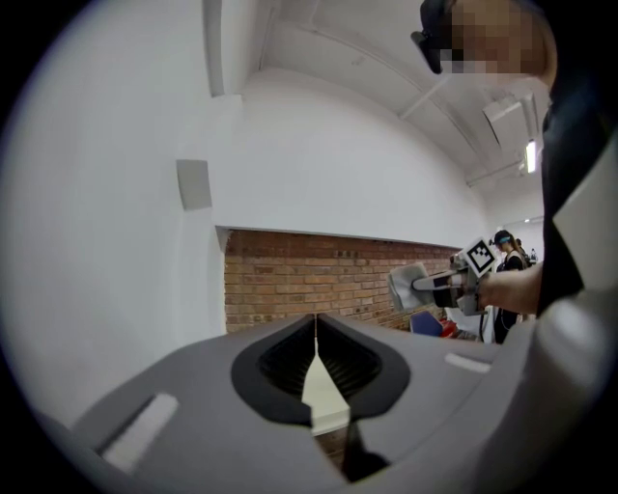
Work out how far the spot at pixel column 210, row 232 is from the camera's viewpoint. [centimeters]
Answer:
About 59.5 cm.
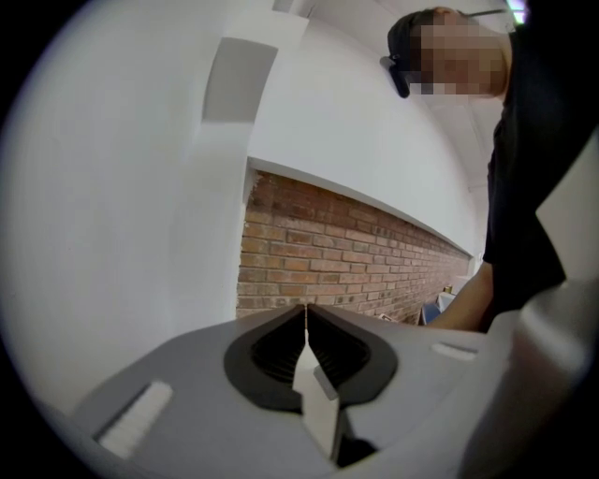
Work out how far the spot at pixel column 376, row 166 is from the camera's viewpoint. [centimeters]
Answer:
About 55.8 cm.
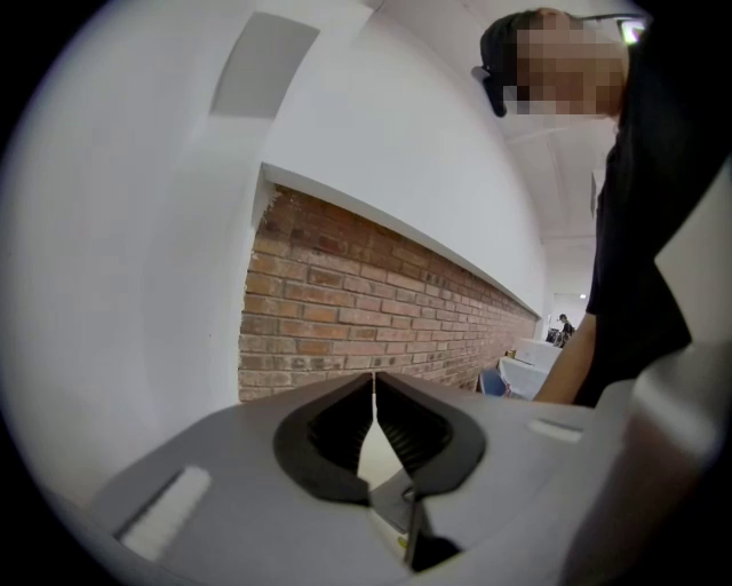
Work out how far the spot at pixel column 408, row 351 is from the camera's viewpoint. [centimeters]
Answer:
About 78.4 cm.
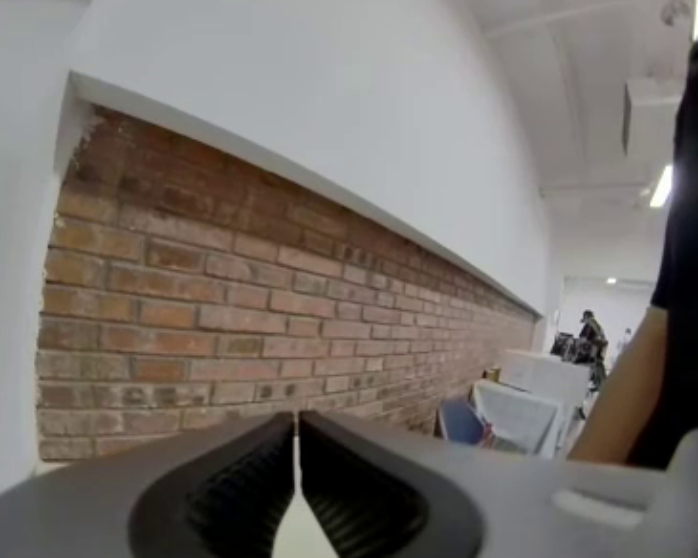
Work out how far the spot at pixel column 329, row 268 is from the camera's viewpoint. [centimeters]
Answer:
About 82.2 cm.
